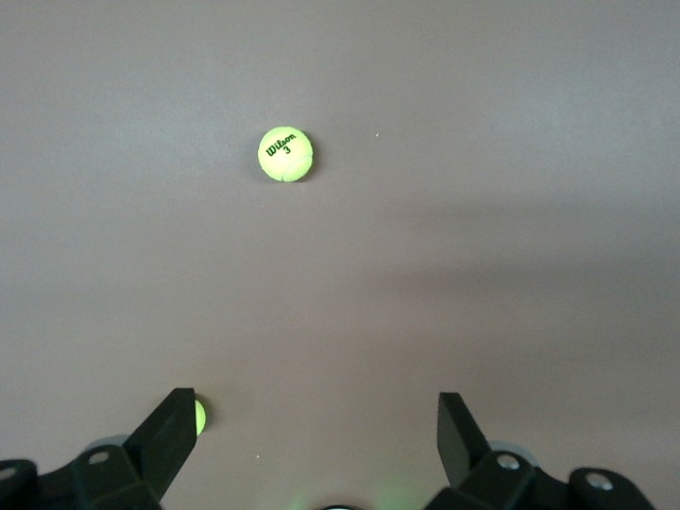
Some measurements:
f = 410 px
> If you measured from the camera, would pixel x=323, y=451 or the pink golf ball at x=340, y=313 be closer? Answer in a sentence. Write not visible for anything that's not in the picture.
not visible
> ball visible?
yes
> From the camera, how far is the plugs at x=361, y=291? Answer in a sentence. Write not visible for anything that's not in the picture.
not visible
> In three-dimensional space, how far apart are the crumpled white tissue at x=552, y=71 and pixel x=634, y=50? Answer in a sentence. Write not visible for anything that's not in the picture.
not visible
